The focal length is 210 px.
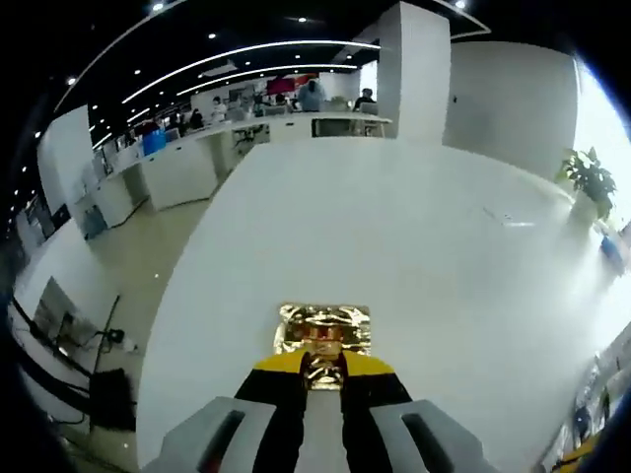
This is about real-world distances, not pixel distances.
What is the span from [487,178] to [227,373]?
0.662m

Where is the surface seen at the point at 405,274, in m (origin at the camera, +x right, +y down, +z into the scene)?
(0.071, 0.016, 0.175)

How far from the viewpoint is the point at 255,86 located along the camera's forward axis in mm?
3181

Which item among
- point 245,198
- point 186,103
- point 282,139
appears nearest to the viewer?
point 245,198

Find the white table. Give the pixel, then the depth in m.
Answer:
[414, 236], 0.215 m

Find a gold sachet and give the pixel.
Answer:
(323, 330)

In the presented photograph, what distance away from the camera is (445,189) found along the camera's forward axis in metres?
0.321

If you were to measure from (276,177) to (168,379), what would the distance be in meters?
0.349

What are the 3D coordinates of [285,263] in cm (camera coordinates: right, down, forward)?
(-3.6, 0.7, 19.0)

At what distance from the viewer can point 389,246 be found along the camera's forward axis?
8.00 inches

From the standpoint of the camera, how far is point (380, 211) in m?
0.256

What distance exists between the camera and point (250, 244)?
0.212 metres

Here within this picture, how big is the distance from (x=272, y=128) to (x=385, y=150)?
1527mm

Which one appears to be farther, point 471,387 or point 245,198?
point 245,198

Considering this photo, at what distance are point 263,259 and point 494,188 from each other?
52.6 cm

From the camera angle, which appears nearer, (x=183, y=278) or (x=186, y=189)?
(x=183, y=278)

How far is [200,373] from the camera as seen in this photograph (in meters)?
0.110

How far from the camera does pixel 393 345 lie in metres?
0.127

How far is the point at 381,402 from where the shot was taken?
0.203 ft
